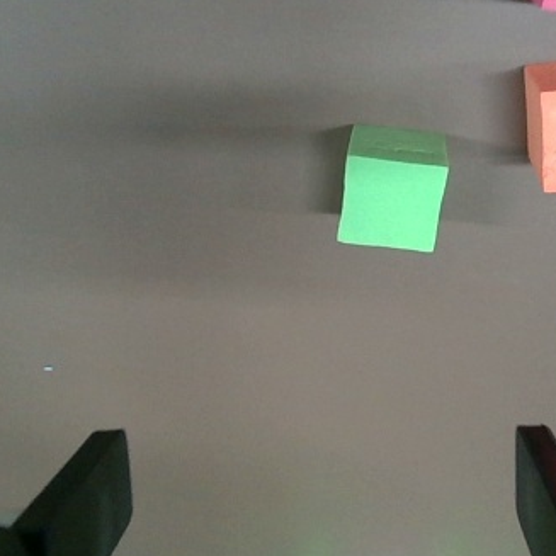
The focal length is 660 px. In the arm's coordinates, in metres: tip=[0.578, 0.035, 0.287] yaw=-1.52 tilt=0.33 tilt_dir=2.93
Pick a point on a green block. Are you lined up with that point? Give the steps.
Green block: at (395, 167)
Going straight down, the gripper lands at: (385, 98)
Offset right in the image ≈ 0.009 m
Offset up in the image ≈ -0.023 m
Image right, in the arm's axes = (cos(yaw), sin(yaw)) = (cos(-1.52), sin(-1.52)) = (0.051, -0.999)
Image up, in the arm's axes = (-sin(yaw), cos(yaw)) = (0.999, 0.051)
Move = offset right × image right + offset up × image up = 0.009 × (0.051, -0.999) + (-0.023) × (0.999, 0.051) = (-0.023, -0.010) m
Target = tip + move = (0.578, 0.035) + (-0.023, -0.010) = (0.555, 0.025) m
Distance to move = √((-0.023)² + (-0.010)²) = 0.025 m
Lined up (within 0.02 m)? 0.025 ≥ 0.02, so no
